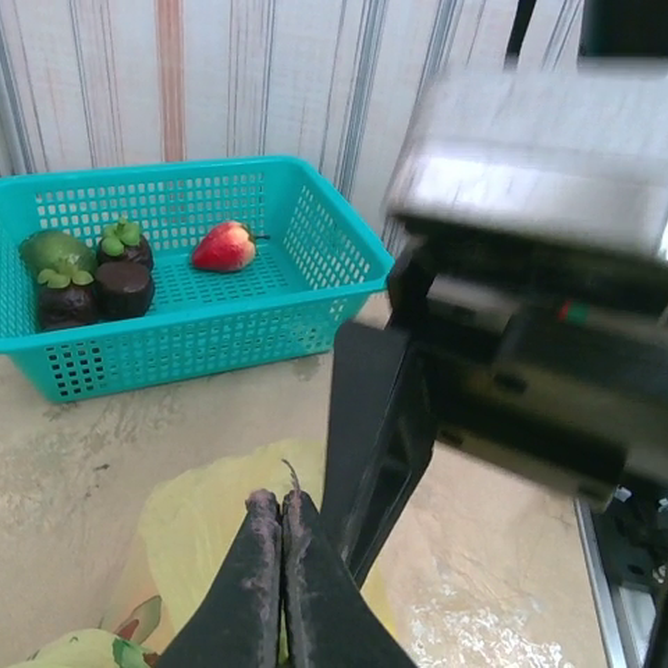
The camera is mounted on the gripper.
Tell me if the red fruit would slide into a 0.16 meters opening without touching the sides.
Answer:
Yes.
Depth to the red fruit, please. Answer in metres.
Answer:
0.599 meters.
